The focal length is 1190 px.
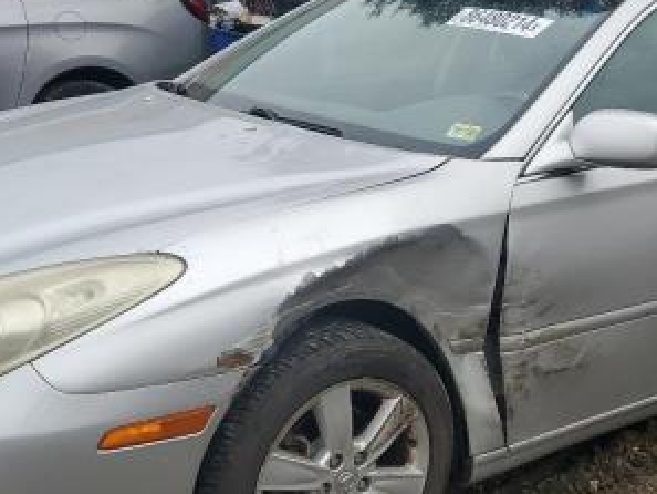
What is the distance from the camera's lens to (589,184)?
10.6 ft

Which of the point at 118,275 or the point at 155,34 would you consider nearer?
the point at 118,275

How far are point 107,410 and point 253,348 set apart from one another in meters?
0.35

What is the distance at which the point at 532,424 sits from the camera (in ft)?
10.6

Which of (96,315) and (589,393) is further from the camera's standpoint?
(589,393)

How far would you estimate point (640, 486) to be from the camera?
3645 mm

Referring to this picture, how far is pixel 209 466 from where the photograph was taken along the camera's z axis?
8.78 ft

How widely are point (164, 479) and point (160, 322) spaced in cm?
35

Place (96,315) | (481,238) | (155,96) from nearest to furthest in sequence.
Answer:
(96,315), (481,238), (155,96)

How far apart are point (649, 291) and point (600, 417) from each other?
0.39 metres

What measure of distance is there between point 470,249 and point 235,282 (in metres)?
0.68

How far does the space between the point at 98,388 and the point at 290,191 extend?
73 cm

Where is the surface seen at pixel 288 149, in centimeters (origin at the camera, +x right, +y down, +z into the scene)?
(-11, -26, 327)

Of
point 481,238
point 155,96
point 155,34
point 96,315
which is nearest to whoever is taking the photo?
point 96,315

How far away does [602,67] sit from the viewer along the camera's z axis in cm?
340

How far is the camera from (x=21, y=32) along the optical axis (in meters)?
6.75

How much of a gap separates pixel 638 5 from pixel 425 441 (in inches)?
59.3

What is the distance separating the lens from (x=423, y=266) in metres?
2.95

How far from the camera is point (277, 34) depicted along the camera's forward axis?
169 inches

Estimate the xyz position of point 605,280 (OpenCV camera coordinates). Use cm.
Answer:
(77, 9, 328)

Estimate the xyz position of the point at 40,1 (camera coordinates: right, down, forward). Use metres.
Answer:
(-1.58, -1.35, 6.84)

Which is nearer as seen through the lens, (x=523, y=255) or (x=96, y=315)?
(x=96, y=315)

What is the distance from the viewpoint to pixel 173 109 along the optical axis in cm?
380
